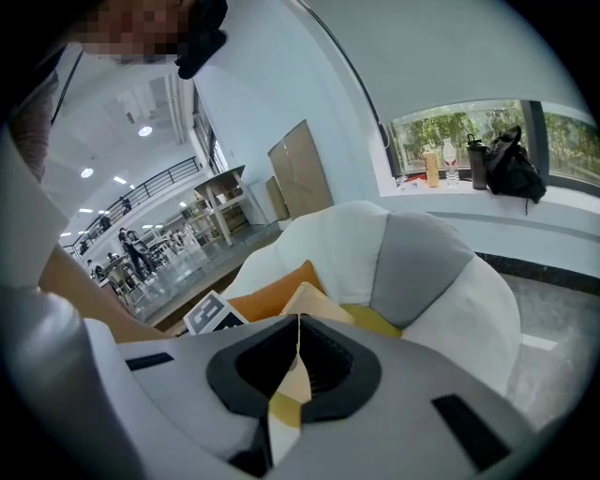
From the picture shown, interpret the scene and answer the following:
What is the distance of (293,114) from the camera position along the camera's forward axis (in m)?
0.817

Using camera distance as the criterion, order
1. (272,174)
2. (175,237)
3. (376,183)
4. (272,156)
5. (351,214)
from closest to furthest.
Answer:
(351,214), (376,183), (272,156), (272,174), (175,237)

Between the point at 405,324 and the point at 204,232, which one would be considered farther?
the point at 204,232

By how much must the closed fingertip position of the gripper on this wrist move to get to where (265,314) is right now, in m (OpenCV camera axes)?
(-0.097, 0.160, 0.285)

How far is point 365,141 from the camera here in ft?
1.971

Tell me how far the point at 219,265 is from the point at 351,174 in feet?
4.751

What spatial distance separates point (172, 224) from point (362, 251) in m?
6.977

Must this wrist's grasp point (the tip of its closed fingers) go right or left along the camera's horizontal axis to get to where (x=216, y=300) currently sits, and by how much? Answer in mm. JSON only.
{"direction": "left", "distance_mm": 111}

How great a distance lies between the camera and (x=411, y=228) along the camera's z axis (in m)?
0.324

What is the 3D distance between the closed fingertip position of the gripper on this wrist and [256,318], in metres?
0.347

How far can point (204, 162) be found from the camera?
4357 millimetres

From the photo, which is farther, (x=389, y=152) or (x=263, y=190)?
(x=263, y=190)

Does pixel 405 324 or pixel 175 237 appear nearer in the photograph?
pixel 405 324

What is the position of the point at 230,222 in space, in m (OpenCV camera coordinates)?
(-1.324, -0.395, 2.485)

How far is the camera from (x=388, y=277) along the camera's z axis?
35.6 cm

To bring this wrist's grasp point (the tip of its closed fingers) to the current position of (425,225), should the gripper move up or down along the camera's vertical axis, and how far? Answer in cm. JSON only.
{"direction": "up", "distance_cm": 10.0}

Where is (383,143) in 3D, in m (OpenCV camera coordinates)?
(0.524, -0.627, 0.702)

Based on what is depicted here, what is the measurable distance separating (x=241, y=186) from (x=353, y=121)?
1.305 metres

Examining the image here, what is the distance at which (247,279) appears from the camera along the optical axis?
1.969ft

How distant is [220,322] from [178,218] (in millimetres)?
6830

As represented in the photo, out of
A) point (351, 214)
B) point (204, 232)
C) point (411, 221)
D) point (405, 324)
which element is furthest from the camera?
point (204, 232)

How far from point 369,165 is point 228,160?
255.8 cm

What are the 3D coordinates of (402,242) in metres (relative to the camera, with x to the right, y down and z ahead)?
(0.279, -0.003, 0.336)

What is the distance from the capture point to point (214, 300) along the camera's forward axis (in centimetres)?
17.4

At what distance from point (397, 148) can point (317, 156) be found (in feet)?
1.850

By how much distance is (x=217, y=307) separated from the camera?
6.33 inches

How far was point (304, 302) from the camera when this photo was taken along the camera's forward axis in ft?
0.958
